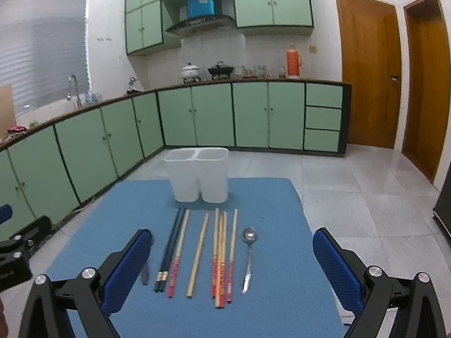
white two-compartment holder in view: Yes
metal spoon in view: Yes
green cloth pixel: Green cloth not visible
the blue mat near (265, 326) depth estimate: 216 mm
